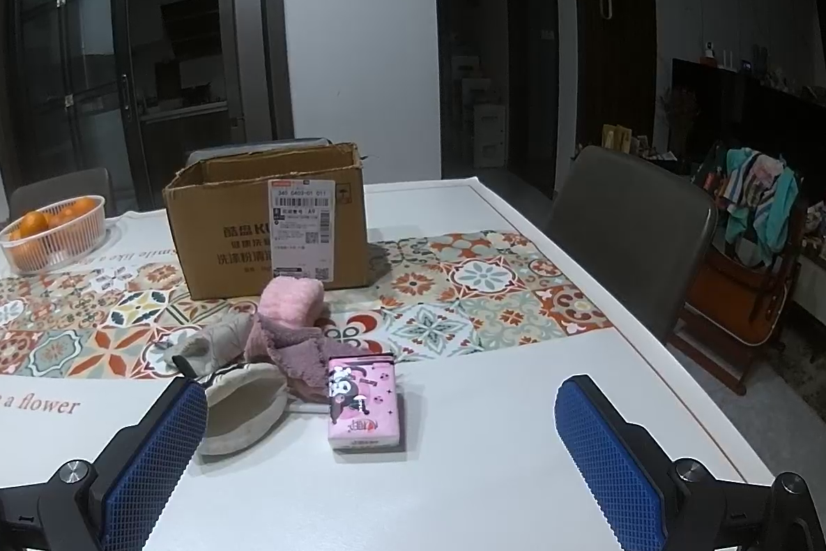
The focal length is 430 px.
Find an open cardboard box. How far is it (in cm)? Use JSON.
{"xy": [270, 227], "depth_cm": 47.2}
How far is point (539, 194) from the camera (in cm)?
311.0
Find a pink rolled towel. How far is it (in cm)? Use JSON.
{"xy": [294, 300], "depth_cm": 40.8}
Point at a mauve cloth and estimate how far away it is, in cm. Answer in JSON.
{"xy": [291, 342], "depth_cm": 36.6}
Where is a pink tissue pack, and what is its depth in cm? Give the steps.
Pixel: (364, 405)
Opposite edges: (330, 404), (399, 403)
Apparent span = sqrt((399 - 330)^2 + (404 - 403)^2) = 69 px
Physical span: about 5.0 cm
Depth = focal length * physical span / apparent span = 430 * 5.0 / 69 = 31.2 cm
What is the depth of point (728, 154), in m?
1.032
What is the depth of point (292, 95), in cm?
156.3
